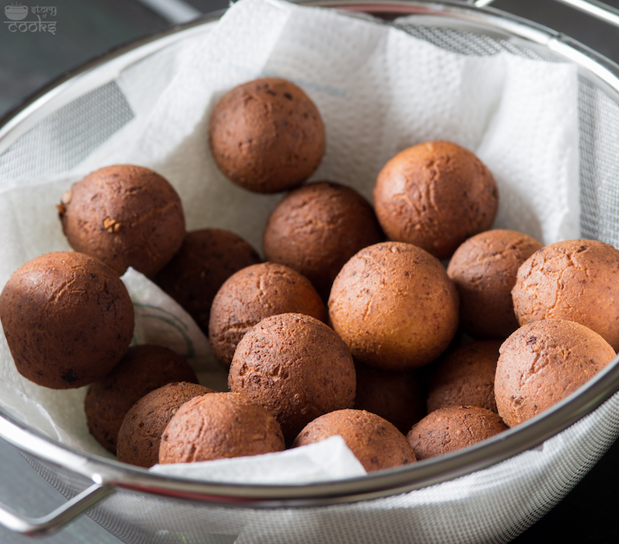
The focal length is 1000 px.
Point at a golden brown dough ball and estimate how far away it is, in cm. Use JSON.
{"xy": [393, 307], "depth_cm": 29.7}
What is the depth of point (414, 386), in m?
0.321
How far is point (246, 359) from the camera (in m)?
0.287
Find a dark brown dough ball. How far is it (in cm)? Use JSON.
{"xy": [293, 369], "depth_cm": 28.1}
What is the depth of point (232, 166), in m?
0.356
